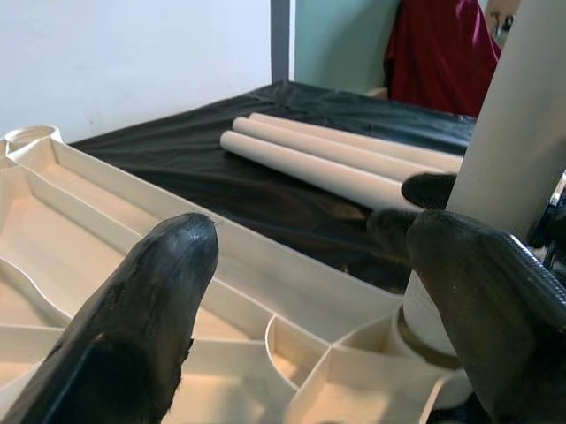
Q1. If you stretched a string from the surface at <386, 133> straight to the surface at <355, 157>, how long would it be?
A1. approximately 14.7 centimetres

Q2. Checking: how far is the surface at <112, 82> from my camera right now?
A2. approximately 54.1 centimetres

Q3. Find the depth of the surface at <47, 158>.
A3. approximately 35.8 centimetres

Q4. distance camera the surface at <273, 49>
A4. approximately 84.2 centimetres

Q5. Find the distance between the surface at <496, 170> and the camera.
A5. approximately 13.5 centimetres

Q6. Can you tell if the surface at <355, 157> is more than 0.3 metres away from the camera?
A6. yes

